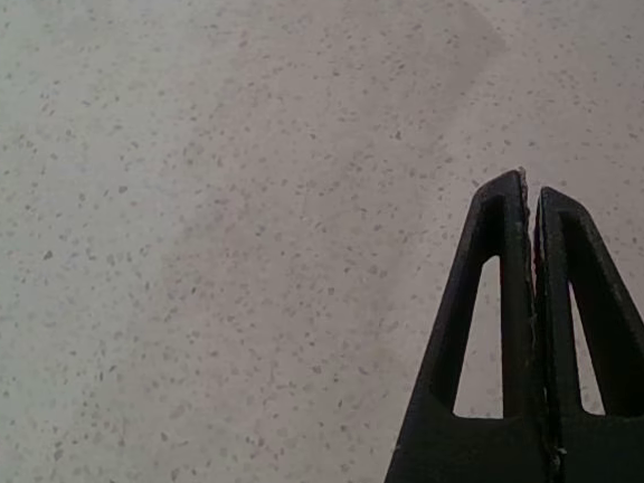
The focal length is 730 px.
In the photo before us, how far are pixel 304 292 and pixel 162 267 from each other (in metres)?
0.064

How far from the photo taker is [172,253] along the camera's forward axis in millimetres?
337

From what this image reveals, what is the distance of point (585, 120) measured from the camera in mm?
349

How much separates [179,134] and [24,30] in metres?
0.118

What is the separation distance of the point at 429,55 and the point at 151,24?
151 millimetres

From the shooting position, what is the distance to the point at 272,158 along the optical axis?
0.357 meters

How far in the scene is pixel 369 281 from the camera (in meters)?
0.318

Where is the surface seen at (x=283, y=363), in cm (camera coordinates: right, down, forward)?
(-1.4, 5.0, 30.4)

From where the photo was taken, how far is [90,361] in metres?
0.317

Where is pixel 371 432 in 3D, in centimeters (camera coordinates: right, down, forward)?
(2.0, 7.4, 28.5)

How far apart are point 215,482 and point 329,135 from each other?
0.167 m

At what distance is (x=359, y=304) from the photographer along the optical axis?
1.025 ft

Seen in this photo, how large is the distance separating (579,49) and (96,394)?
286 millimetres

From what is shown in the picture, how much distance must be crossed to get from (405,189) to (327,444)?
122 mm

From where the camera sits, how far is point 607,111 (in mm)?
350

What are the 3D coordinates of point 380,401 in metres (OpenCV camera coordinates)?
(0.024, 0.064, 0.291)

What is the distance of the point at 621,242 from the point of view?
0.311 m

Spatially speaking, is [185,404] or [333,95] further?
[333,95]

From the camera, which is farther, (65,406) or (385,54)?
(385,54)

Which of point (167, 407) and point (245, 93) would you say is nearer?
point (167, 407)

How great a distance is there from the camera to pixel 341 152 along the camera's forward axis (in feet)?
1.163
